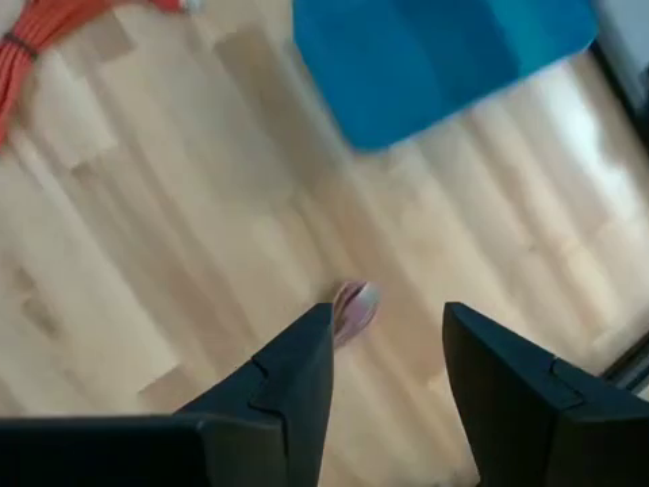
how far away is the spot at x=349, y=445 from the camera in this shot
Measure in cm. The spot at x=349, y=445 sits about 31 centimeters away.
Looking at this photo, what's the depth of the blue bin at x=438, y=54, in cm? Somewhere near 33 centimeters.
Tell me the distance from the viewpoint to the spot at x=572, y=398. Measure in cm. 6 centimeters.
